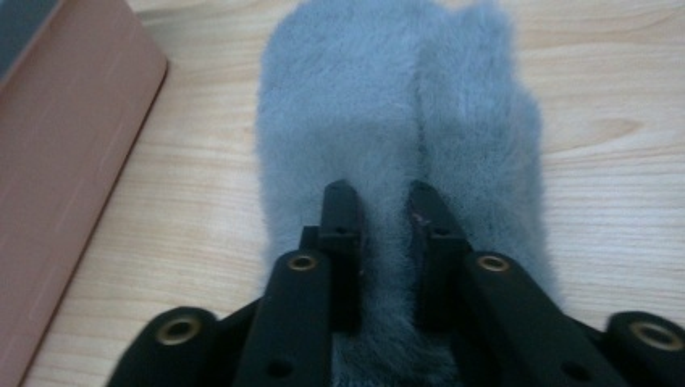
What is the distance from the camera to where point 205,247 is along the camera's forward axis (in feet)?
0.560

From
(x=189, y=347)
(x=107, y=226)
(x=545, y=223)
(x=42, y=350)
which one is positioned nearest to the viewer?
(x=189, y=347)

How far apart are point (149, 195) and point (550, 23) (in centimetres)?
23.8

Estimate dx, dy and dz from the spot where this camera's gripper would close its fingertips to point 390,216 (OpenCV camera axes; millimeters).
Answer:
(4, 0, -16)

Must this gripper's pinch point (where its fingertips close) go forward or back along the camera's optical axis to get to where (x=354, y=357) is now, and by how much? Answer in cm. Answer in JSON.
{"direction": "back", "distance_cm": 2.8}

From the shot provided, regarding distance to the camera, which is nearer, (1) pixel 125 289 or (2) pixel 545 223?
(2) pixel 545 223

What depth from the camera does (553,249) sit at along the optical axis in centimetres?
13.7

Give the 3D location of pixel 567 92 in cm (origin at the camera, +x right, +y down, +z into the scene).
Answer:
(10.8, -4.8, 16.7)

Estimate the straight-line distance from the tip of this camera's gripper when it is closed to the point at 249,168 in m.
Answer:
0.097

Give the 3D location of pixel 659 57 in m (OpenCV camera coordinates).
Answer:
(0.150, -0.064, 0.165)

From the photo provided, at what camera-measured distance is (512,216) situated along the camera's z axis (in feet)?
0.347

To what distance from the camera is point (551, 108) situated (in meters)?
0.165

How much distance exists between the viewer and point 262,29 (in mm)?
240

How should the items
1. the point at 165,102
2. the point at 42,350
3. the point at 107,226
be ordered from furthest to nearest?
1. the point at 165,102
2. the point at 107,226
3. the point at 42,350

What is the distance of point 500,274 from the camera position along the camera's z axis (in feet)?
0.218

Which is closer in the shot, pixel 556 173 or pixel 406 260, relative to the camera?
pixel 406 260

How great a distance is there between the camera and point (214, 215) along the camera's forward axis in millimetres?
178

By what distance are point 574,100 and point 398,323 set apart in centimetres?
14.5

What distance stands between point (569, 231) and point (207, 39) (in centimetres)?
24.9

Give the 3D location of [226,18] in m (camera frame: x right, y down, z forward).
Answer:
(-0.084, -0.128, 0.256)

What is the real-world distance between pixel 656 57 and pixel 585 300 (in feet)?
0.414

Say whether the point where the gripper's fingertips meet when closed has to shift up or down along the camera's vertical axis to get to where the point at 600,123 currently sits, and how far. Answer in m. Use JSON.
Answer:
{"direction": "up", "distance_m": 0.038}

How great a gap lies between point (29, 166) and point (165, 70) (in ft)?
0.369

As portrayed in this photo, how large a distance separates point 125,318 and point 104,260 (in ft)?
0.120

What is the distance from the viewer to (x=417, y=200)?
91mm

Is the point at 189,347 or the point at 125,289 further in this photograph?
the point at 125,289

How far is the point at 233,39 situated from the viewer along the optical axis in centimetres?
24.2
